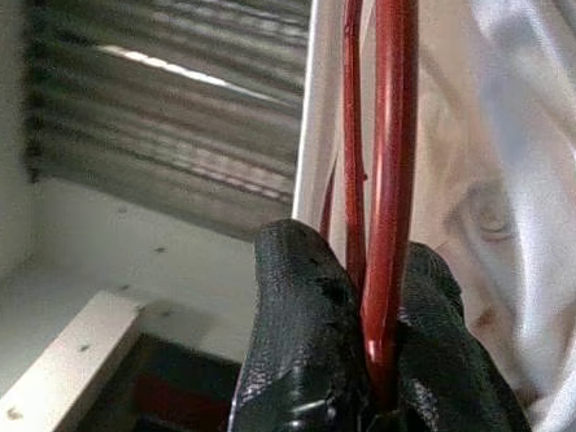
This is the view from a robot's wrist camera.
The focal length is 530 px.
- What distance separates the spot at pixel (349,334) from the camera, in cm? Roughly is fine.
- about 6 centimetres
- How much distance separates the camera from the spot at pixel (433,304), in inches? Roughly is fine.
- about 3 inches
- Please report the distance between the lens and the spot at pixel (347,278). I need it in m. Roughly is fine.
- about 0.07 metres
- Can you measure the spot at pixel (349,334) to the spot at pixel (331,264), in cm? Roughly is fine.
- about 2 centimetres
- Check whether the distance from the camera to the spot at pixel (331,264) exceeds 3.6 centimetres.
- yes
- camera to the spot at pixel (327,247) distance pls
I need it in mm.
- about 88 millimetres
